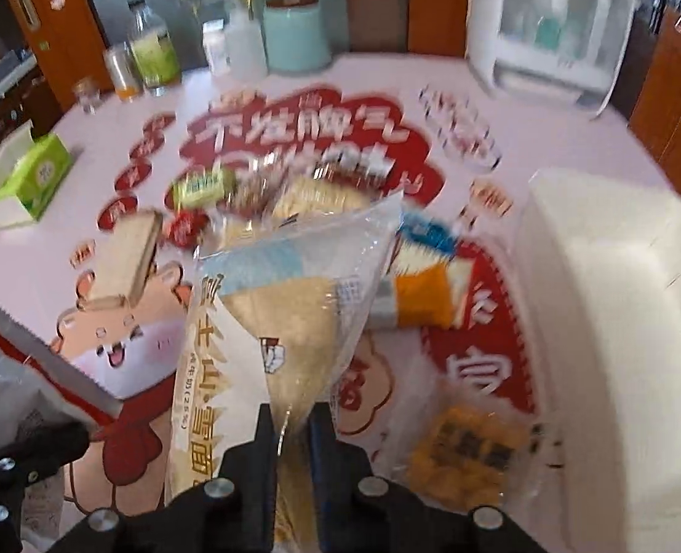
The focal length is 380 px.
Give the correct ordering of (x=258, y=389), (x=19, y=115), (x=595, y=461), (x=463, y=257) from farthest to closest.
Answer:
(x=19, y=115), (x=463, y=257), (x=595, y=461), (x=258, y=389)

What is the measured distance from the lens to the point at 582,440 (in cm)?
20.6

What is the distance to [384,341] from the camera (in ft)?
0.97

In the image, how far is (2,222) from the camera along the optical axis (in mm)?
385

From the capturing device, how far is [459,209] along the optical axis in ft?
1.25

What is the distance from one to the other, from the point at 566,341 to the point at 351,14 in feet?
2.21

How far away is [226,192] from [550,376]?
0.36m

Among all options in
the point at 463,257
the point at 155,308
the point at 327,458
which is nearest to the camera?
the point at 327,458

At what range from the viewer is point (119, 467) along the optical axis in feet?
0.75

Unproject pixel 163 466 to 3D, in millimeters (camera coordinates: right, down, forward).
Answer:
(-131, 142, 233)

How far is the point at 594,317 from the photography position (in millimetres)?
210

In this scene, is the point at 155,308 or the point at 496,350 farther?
the point at 155,308

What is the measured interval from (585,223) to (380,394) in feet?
0.93

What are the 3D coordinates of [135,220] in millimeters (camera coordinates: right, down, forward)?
(-220, -66, 363)

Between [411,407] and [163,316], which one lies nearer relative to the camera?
[411,407]

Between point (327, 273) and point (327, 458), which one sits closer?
point (327, 458)

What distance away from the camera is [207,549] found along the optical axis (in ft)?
0.18

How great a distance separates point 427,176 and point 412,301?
0.19m

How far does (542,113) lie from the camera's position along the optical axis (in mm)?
520

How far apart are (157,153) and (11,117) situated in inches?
52.21

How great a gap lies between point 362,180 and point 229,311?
26.5cm

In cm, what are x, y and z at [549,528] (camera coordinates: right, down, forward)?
(16.7, 18.1, 20.4)

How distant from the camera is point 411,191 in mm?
396
